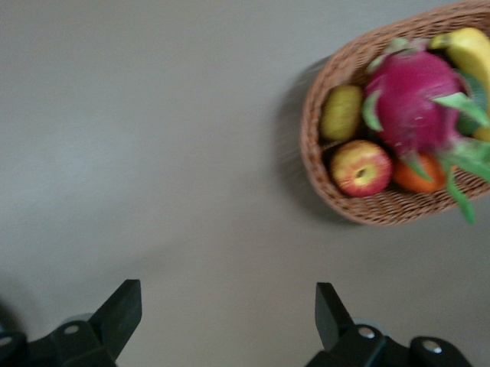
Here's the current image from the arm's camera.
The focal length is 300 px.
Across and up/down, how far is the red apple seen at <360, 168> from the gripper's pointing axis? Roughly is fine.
right 15 cm / up 7 cm
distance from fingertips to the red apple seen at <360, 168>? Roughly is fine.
26 cm
